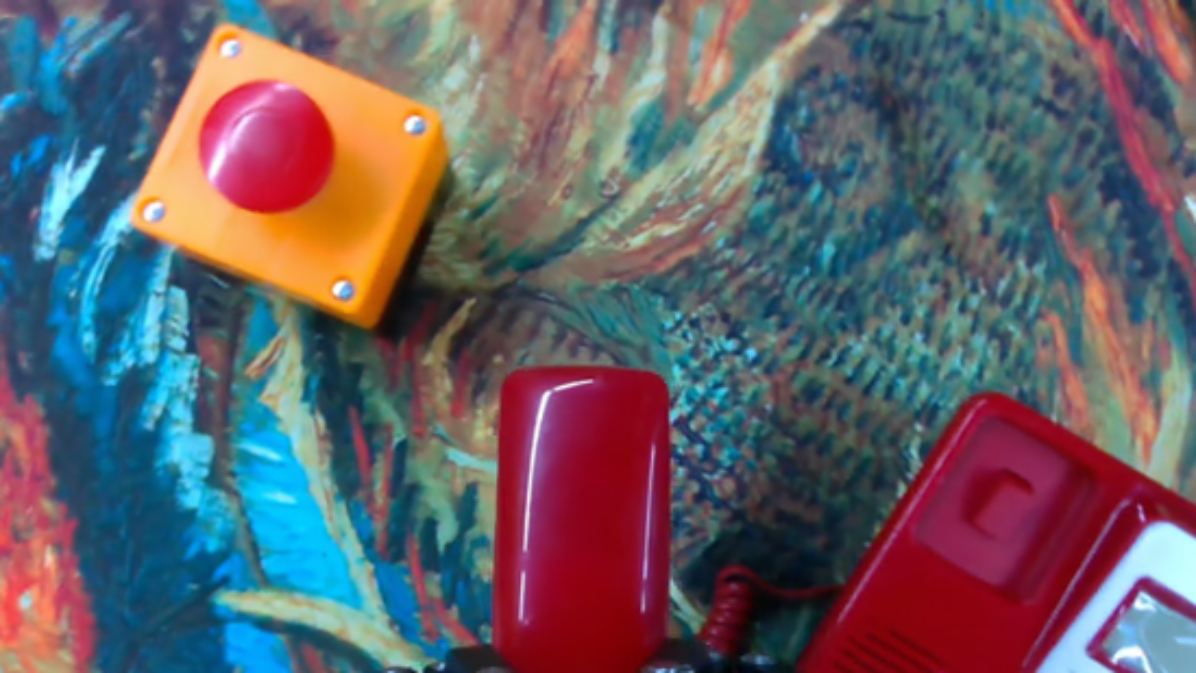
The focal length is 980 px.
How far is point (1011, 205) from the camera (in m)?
0.389
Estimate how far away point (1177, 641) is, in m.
0.319
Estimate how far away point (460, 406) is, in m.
0.377
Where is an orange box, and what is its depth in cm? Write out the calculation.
Location: (323, 249)
Edges: (250, 277), (339, 70)
Span in the image = sqrt((339 - 250)^2 + (277 - 70)^2) = 225 px
Real span: about 7.2 cm
Distance = focal length * real span / span in the image = 980 * 7.2 / 225 = 31.4 cm
